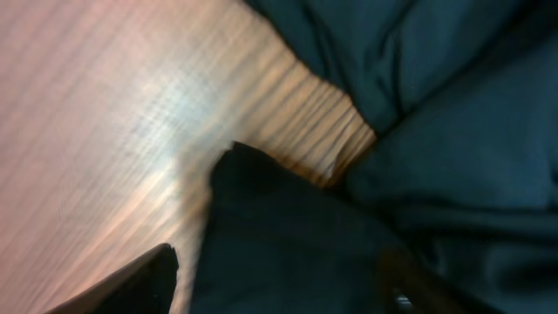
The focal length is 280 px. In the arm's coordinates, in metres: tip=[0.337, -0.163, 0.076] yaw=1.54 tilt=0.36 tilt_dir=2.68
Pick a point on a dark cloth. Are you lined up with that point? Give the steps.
Dark cloth: pixel (442, 64)
Spot straight below the gripper: (258, 203)
Offset right in the picture ≈ 0.107 m
Offset up in the picture ≈ 0.081 m
Picture right, in the arm's axes = (cos(yaw), sin(yaw)) = (cos(1.54), sin(1.54)) = (0.031, 1.000)
Picture up, in the arm's axes = (-sin(yaw), cos(yaw)) = (-1.000, 0.031)
Move = offset right * picture right + offset up * picture up = 0.107 * (0.031, 1.000) + 0.081 * (-1.000, 0.031) = (-0.078, 0.110) m
New position = tip + move = (0.337, -0.163) + (-0.078, 0.110) = (0.259, -0.053) m
Distance to move = sqrt((-0.078)^2 + 0.110^2) = 0.135 m
Lined up (within 0.02 m)? 0.135 >= 0.02, so no
